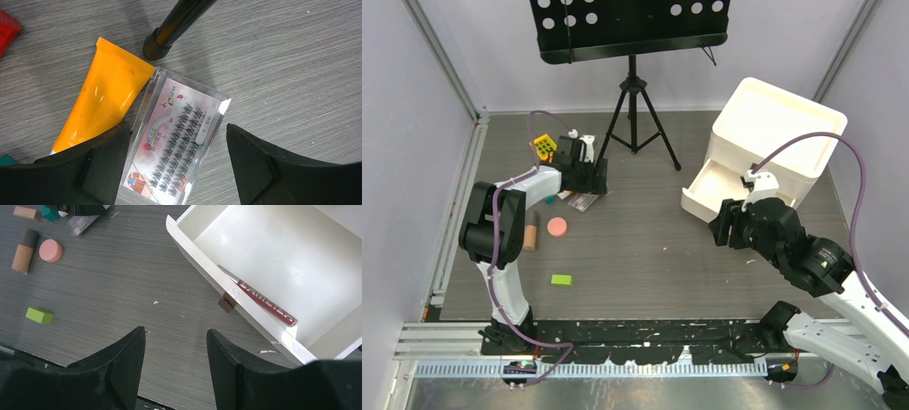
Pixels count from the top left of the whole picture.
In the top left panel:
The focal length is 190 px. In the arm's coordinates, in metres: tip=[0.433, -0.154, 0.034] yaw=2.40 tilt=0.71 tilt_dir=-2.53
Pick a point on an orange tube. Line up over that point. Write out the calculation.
Orange tube: at (106, 94)
Spot straight below the gripper: (176, 123)
Error right in the picture: about -0.053 m
Error up in the picture: about 0.027 m
Picture right, in the arm's axes = (cos(yaw), sin(yaw)) = (cos(2.40), sin(2.40)) = (-0.737, 0.675)
Picture up, in the arm's axes = (-sin(yaw), cos(yaw)) = (-0.675, -0.737)
Move = error right * picture right + error up * picture up = -0.053 * (-0.737, 0.675) + 0.027 * (-0.675, -0.737) = (0.021, -0.056) m
Goal = tip + move = (0.433, -0.154) + (0.021, -0.056) = (0.454, -0.210) m
Distance to move = sqrt(0.021^2 + (-0.056)^2) = 0.060 m
Already lined up (within 0.02 m)? 0.060 >= 0.02, so no
